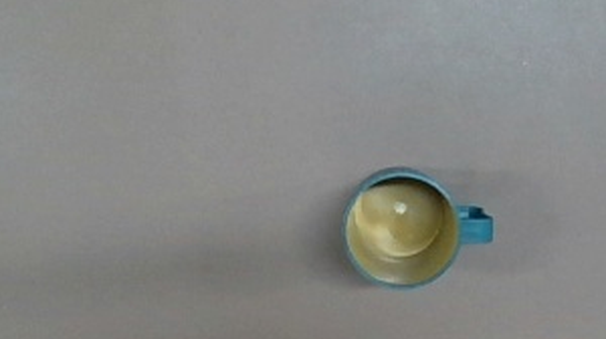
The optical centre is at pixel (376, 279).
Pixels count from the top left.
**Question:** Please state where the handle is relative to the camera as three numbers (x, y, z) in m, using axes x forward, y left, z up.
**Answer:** (0.604, -0.078, 0.042)

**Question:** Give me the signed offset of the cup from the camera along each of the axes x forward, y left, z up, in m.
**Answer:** (0.629, -0.023, 0.042)

